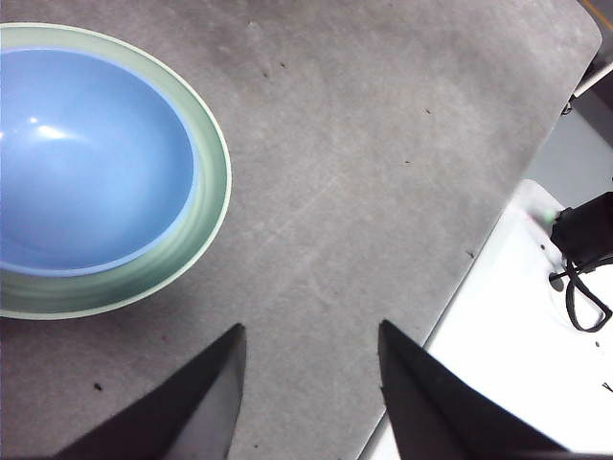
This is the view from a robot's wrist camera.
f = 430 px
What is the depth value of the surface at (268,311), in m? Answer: 0.307 m
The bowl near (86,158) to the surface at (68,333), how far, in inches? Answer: 4.3 in
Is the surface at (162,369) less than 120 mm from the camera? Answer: No
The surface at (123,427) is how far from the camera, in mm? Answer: 74 mm
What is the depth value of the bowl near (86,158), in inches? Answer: 11.1 in
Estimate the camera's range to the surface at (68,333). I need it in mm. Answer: 252 mm
